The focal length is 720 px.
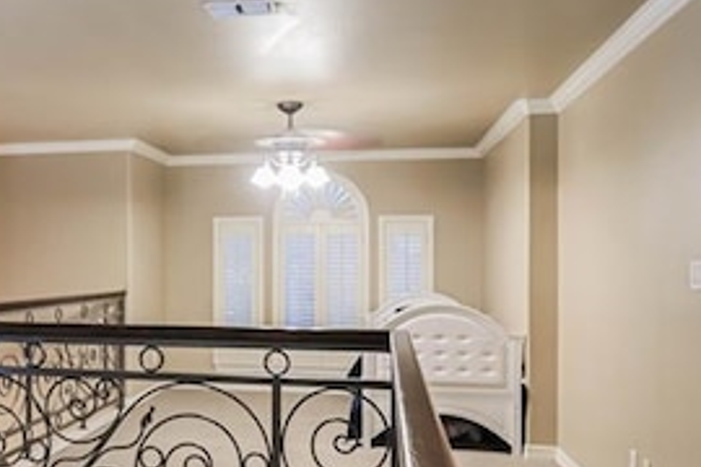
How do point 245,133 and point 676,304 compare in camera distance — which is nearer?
point 676,304

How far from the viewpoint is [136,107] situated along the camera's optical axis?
17.2ft

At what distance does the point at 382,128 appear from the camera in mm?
6534

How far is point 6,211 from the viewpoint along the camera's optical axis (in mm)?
6531

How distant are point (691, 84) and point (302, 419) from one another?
387 centimetres

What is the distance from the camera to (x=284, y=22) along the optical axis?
3498 mm

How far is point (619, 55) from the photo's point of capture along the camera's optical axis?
4.11 meters

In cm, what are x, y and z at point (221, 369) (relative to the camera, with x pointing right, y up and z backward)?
(-137, -143, -725)

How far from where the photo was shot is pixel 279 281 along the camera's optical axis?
25.2 ft

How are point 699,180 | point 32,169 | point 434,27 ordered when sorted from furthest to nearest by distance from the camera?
point 32,169 > point 434,27 > point 699,180

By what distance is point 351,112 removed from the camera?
18.9ft

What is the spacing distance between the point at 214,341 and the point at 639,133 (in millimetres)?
2411

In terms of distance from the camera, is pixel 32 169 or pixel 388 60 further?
pixel 32 169

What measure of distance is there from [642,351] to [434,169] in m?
4.23

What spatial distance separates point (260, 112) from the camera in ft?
18.3

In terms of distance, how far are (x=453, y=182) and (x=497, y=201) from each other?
2.83 feet

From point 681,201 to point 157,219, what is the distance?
5322 millimetres

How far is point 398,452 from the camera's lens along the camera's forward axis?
1581 mm

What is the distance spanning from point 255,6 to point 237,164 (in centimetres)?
450

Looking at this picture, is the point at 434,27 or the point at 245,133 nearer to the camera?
the point at 434,27

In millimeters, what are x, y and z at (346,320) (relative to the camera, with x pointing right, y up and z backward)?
(-104, -943, -7720)

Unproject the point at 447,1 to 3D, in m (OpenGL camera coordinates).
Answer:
(0.39, 1.02, -3.39)

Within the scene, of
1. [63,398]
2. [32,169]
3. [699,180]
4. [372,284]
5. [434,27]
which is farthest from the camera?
[372,284]
